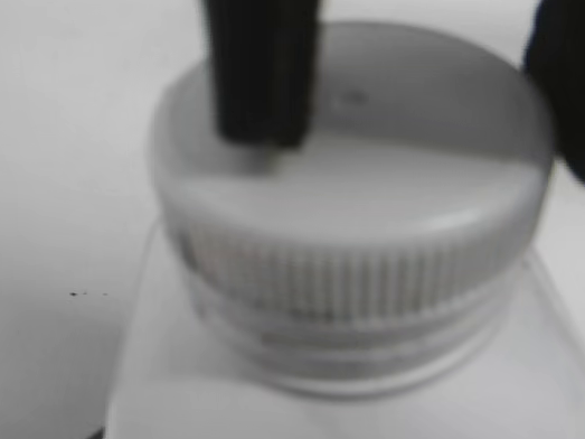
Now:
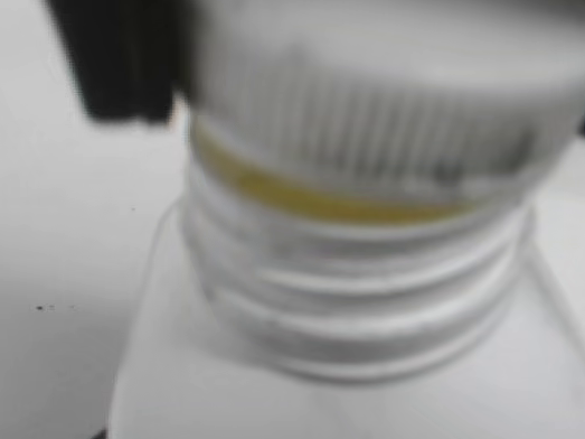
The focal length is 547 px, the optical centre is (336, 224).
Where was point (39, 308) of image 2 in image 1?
[73, 294]
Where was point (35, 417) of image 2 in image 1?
[64, 400]
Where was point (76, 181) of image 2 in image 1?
[104, 173]
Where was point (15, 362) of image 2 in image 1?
[44, 346]
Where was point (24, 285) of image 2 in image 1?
[53, 272]
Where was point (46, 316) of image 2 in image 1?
[75, 303]
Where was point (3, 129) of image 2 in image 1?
[34, 120]
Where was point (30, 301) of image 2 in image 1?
[60, 288]
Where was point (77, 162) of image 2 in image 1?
[105, 155]
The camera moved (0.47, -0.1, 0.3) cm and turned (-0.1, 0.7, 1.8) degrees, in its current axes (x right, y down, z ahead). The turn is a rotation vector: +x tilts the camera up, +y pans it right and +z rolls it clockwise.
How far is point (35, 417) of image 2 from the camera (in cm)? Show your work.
Same point in image 1: (64, 400)
Lens distortion: small
Without the rotation = (64, 400) rotated by (0.1, -0.7, -1.8) degrees = (61, 409)
Shift in x = 61 − 35 = 26 px
Pixels from centre = 61 − 336 = -275 px
Depth = (focal length × move right − pixels from centre × move ahead) / shift = (547 × 0.47 − (-275) × 0.3) / 26 = (257.09 − (-82.5)) / 26 = 339.59 / 26 = 13.1 cm
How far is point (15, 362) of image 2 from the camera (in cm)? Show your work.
Same point in image 1: (44, 346)
Lens distortion: small
Without the rotation = (44, 346) rotated by (0.1, -0.7, -1.8) degrees = (39, 355)
Shift in x = 39 − 15 = 24 px
Pixels from centre = 39 − 336 = -297 px
Depth = (focal length × move right − pixels from centre × move ahead) / shift = (547 × 0.47 − (-297) × 0.3) / 24 = (257.09 − (-89.1)) / 24 = 346.19 / 24 = 14.4 cm
